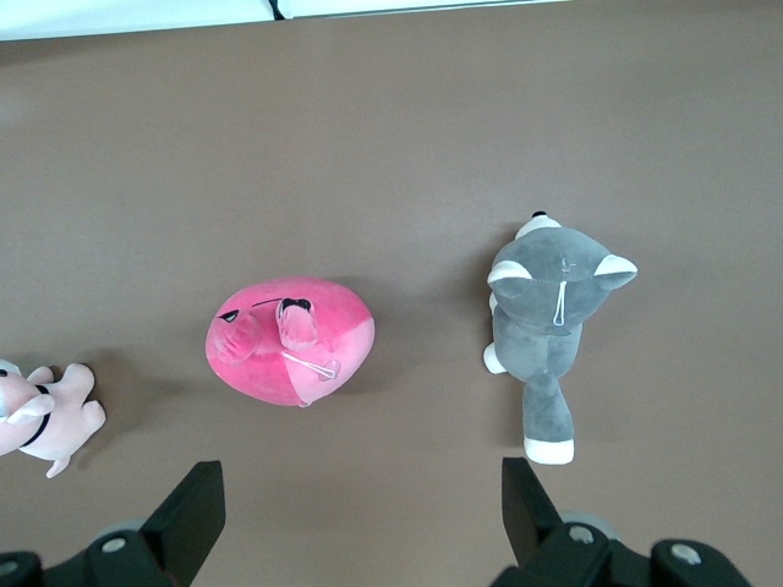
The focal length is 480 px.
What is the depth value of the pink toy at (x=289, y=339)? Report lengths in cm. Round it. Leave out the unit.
43
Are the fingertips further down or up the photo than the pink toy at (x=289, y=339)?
down
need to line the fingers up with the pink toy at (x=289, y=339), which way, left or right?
left
